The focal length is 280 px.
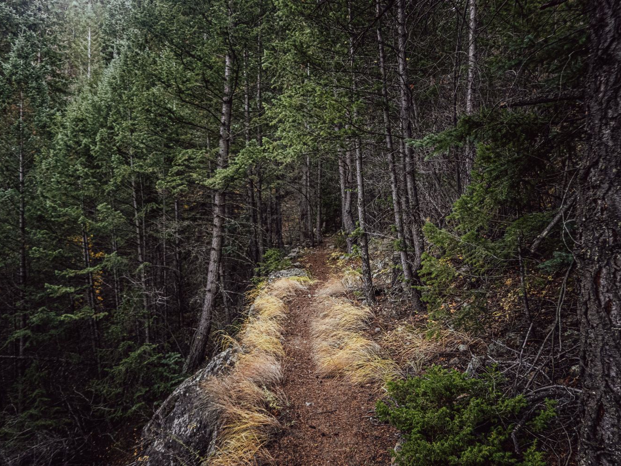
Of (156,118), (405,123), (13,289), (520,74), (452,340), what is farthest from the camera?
(13,289)

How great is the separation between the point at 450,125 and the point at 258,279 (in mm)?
8001

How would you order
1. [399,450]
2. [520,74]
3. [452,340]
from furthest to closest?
1. [452,340]
2. [520,74]
3. [399,450]

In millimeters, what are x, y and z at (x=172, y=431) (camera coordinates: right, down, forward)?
(-2369, 3389, 4633)

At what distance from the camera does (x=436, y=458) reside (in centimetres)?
208

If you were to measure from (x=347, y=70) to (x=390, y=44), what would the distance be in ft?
4.18

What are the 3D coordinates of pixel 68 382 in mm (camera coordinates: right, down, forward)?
(-8941, 5511, 9824)

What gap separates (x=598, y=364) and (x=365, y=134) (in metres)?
4.41

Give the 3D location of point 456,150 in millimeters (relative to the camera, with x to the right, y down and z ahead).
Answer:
(2296, -1298, 4494)

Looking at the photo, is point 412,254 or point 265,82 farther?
point 265,82

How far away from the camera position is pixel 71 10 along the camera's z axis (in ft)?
74.5

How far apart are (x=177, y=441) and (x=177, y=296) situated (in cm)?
797

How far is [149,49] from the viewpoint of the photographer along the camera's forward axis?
942 cm

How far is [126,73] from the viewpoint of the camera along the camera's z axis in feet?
27.8

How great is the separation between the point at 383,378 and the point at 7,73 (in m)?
12.9

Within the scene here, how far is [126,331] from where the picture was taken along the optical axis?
31.8 ft

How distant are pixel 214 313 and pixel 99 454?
5612 millimetres

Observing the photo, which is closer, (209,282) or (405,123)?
(405,123)

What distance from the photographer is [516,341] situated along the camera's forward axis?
3.19 metres

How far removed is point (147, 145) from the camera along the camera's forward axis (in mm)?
8393

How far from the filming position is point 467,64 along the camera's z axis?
4586mm

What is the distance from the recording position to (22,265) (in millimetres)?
8972
